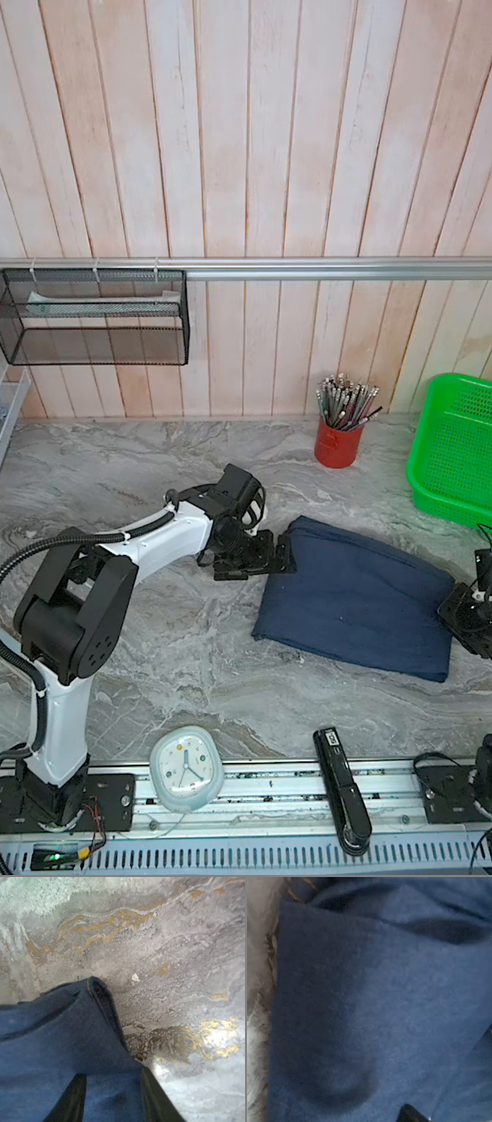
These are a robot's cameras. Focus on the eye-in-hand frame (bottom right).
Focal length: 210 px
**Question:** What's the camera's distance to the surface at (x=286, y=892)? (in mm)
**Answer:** Approximately 99 mm.

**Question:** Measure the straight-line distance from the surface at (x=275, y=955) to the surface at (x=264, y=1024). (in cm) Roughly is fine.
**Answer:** Approximately 4 cm.

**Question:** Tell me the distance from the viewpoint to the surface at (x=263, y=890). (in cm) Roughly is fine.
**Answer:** Approximately 9 cm.

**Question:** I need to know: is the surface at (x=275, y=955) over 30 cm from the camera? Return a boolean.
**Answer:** False

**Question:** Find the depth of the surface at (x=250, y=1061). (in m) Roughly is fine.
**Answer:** Approximately 0.10 m.

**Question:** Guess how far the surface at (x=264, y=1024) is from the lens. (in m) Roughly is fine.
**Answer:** Approximately 0.11 m.

